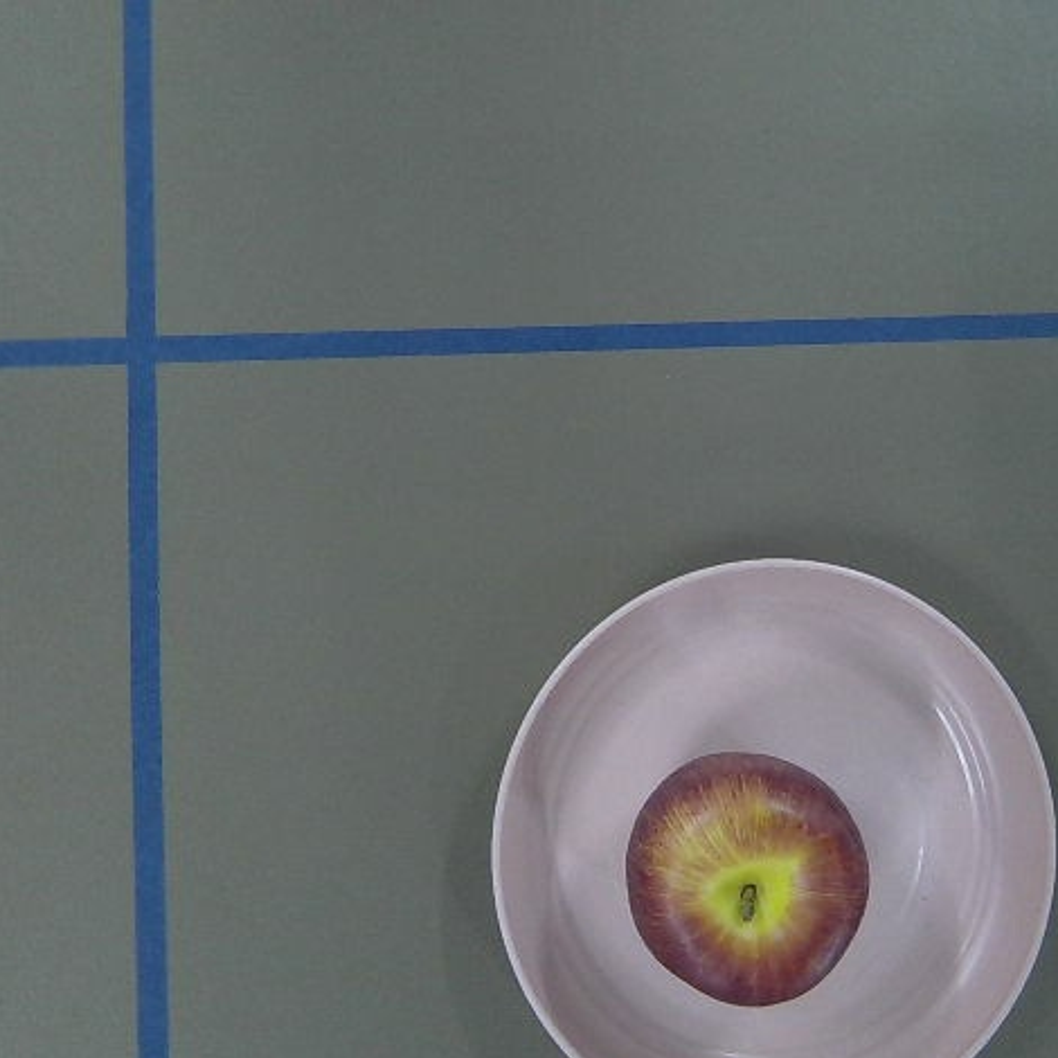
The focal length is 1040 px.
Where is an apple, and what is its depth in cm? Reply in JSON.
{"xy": [748, 876], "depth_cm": 32.1}
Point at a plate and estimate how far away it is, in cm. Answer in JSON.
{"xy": [813, 665], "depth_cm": 39.7}
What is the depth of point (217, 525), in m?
0.385
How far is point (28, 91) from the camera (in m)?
0.393
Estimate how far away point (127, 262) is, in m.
0.390
